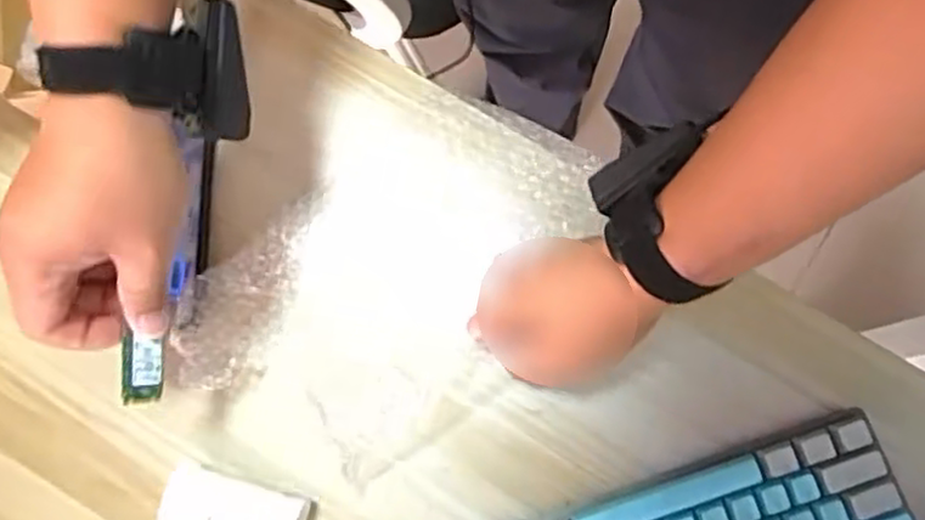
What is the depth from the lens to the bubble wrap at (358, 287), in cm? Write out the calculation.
Edge pixels: (432, 85), (254, 460)
Physical size parallel to the image plane: about 26.8 cm
Size in the image = sqrt((432 - 254)^2 + (460 - 85)^2) = 415 px
Focal length: about 810 px
Depth = focal length * physical size / size in the image = 810 * 26.8 / 415 = 52.3 cm
